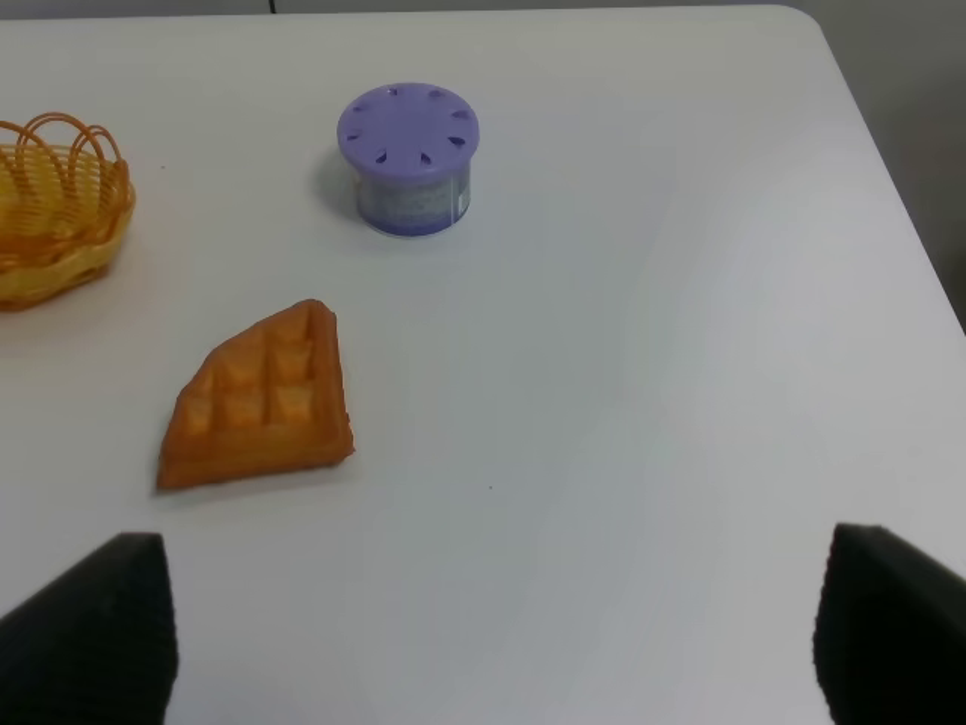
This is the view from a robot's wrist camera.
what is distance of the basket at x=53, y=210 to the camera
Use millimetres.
501
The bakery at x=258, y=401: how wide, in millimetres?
74
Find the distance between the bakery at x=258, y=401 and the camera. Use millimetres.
409
